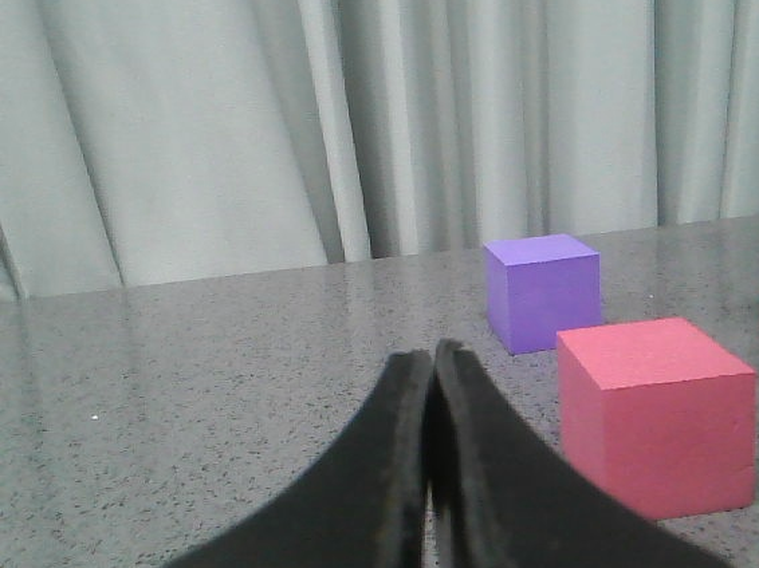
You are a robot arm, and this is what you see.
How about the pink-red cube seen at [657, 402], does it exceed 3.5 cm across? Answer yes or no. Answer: Yes.
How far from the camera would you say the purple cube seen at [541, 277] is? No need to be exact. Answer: About 41 cm.
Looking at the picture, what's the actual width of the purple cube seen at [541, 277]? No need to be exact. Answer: About 7 cm.
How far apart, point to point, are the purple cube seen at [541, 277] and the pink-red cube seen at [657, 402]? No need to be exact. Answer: About 17 cm.
